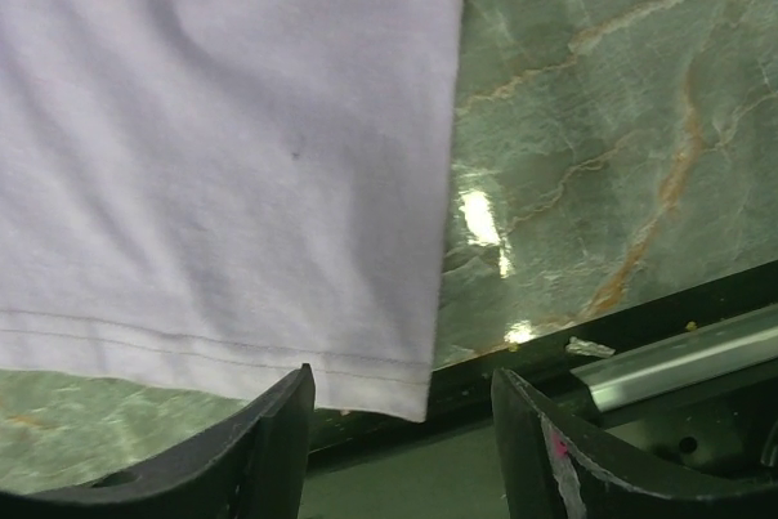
Question: Cropping away the half of the image with the metal rail @ (703, 358), which half would be kept, left or right?
Answer: left

Question: Would rotating the camera to the right push the metal rail @ (703, 358) further from the centre of view?
Answer: no

